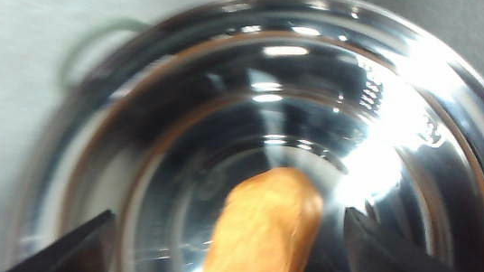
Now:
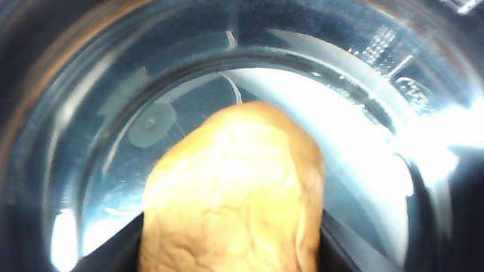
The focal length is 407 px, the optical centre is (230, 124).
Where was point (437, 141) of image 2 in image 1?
[376, 188]
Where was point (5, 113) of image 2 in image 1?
[143, 166]
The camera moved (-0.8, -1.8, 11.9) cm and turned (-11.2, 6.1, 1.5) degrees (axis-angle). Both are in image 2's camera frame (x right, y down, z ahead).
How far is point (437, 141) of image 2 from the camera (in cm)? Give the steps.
In image 1: (376, 188)
Lens distortion: small
Without the rotation = (376, 188) rotated by (11.2, -6.1, -1.5) degrees = (328, 104)
Parallax in x = 328 − 437 = -109 px
Pixels from centre = 328 − 230 = 98 px
Depth = (focal length × move right − pixels from centre × move ahead) / parallax = (407 × (-0.8) − 98 × 11.9) / (-109) = (-325.6 − 1166.2) / (-109) = -1491.8 / (-109) = 13.7 cm
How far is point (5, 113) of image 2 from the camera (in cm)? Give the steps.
In image 1: (143, 166)
Lens distortion: small
Without the rotation = (143, 166) rotated by (11.2, -6.1, -1.5) degrees = (97, 89)
Parallax in x = 97 − 5 = 92 px
Pixels from centre = 97 − 230 = -133 px
Depth = (focal length × move right − pixels from centre × move ahead) / parallax = (407 × (-0.8) − (-133) × 11.9) / 92 = (-325.6 − (-1582.7)) / 92 = 1257.1 / 92 = 13.7 cm
